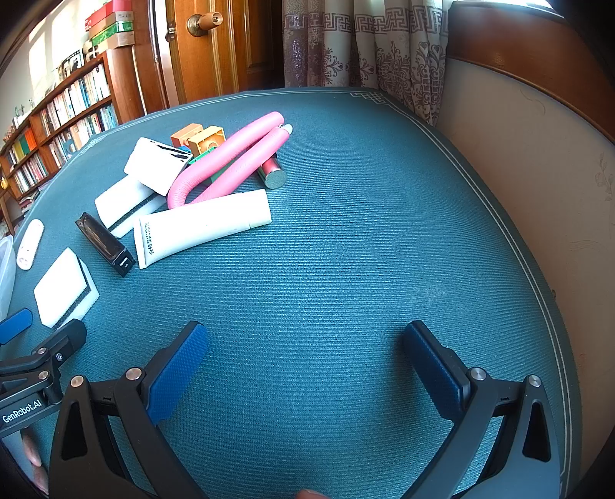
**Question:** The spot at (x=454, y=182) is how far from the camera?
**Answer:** 18.4 cm

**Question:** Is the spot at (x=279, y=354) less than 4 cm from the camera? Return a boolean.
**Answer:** false

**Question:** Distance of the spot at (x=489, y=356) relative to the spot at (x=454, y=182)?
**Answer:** 16.3 cm

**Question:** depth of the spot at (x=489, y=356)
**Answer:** 9.0 cm

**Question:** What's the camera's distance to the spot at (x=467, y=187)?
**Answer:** 18.1 cm

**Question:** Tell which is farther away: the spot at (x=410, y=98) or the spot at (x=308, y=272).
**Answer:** the spot at (x=410, y=98)

